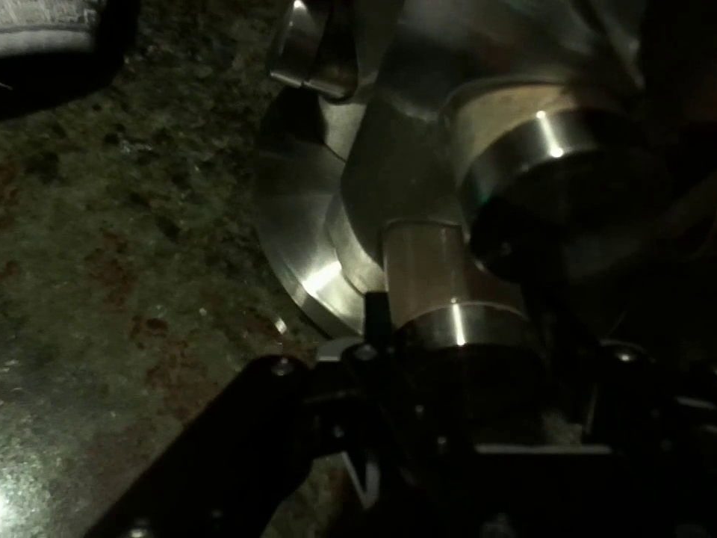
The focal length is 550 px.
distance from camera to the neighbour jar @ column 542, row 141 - 11.0 cm
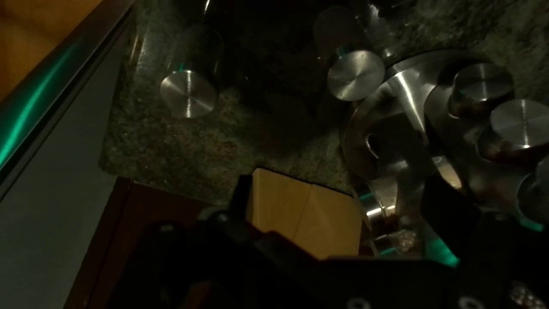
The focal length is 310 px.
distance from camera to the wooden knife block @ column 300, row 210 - 42.4 cm
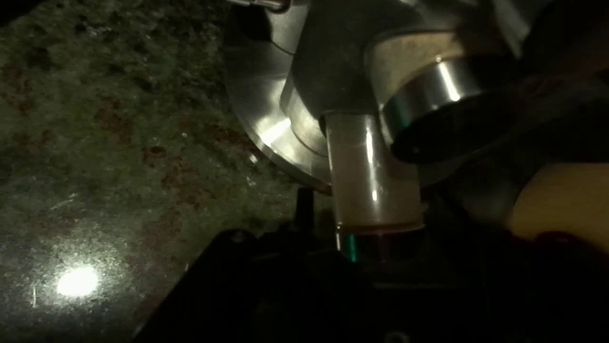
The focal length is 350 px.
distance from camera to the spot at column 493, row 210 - 25.7 cm
